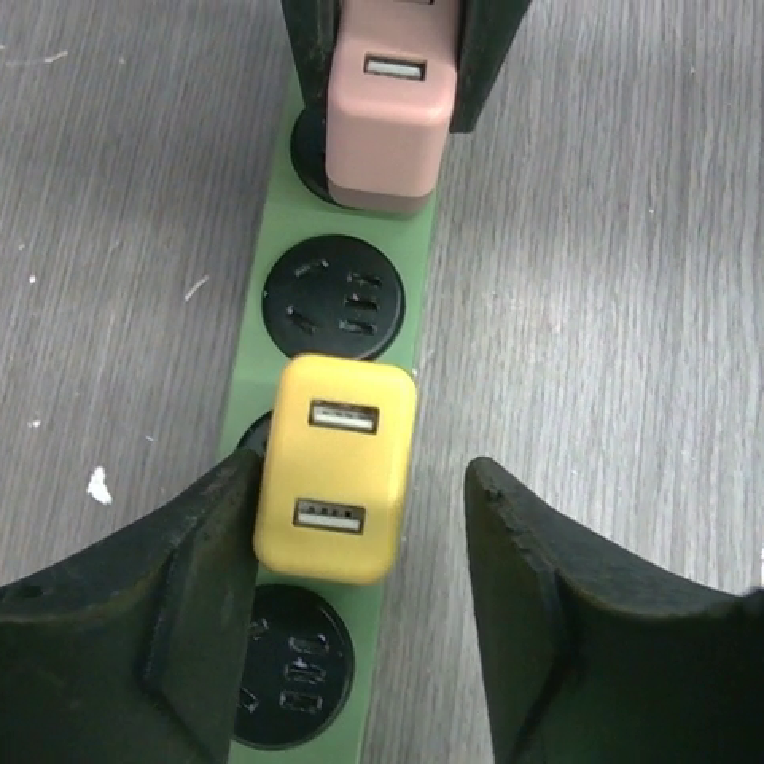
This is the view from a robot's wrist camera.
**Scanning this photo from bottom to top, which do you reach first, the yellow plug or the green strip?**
the yellow plug

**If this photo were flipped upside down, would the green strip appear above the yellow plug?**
no

